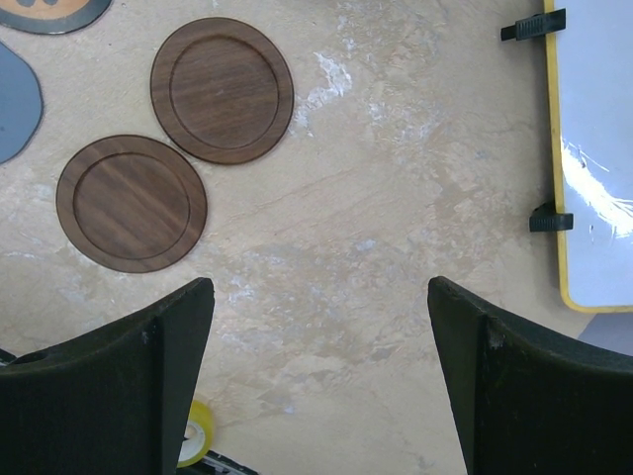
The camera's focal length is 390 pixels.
Measure the sideways offset of the blue-grey coaster near (21, 93) from the jaws. In mm, please. Roughly is fine. Answer in JSON. Count right as positive.
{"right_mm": -175}
From where this photo was taken, how far away is the blue-grey coaster near (21, 93)? In mm, please. Roughly is fine. Answer in JSON.
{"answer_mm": 224}
